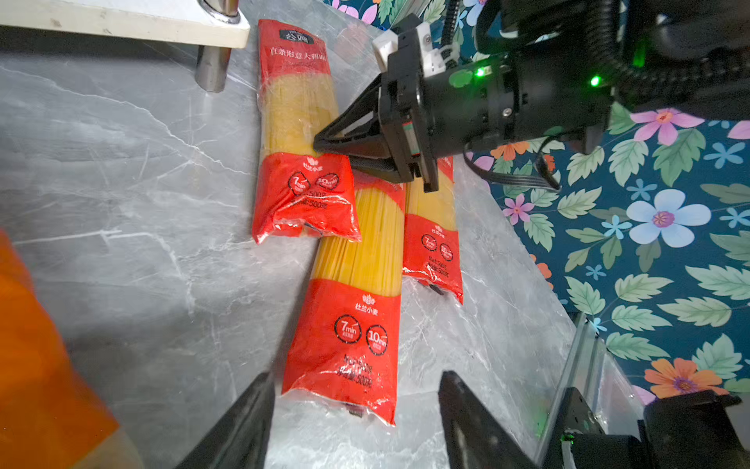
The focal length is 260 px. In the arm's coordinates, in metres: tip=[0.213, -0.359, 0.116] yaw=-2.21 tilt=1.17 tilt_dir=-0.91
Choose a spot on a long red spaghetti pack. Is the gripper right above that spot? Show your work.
Long red spaghetti pack: pixel (342, 360)
Where the gripper would land: (267, 412)
Error right in the image ~ 0.038 m
Error up in the image ~ 0.028 m
Image right, in the arm's axes = (cos(yaw), sin(yaw)) = (cos(-2.21), sin(-2.21)) = (-0.597, -0.803)
Image up, in the arm's axes = (-sin(yaw), cos(yaw)) = (0.803, -0.597)
Move = error right * image right + error up * image up = 0.038 * (-0.597, -0.803) + 0.028 * (0.803, -0.597) = (0.000, -0.047) m
Target = tip + move = (0.213, -0.359) + (0.000, -0.047) = (0.213, -0.406) m
Length of the move = sqrt(0.000**2 + (-0.047)**2) = 0.047 m
Lined up (within 0.02 m)? 0.047 >= 0.02, so no
